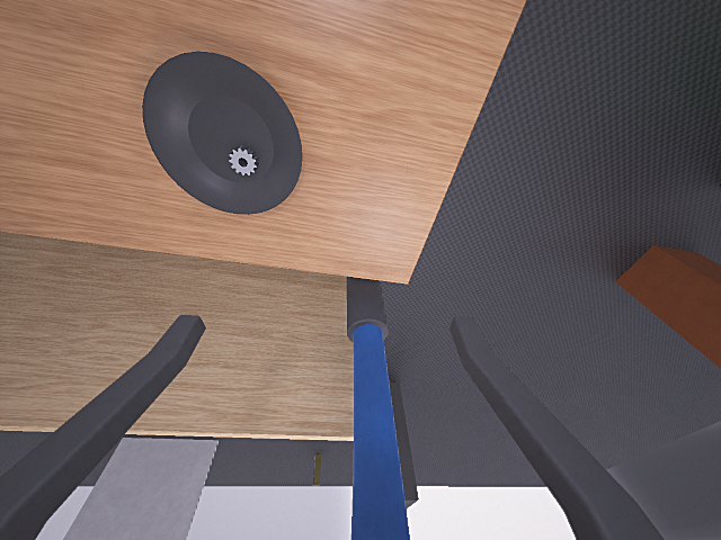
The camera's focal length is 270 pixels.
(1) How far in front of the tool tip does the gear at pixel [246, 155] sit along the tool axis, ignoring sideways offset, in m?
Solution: 0.283
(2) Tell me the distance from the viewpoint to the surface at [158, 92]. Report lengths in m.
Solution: 0.295
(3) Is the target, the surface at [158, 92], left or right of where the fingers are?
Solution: left
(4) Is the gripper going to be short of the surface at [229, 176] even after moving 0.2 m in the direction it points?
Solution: yes
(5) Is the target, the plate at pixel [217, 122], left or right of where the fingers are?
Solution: left
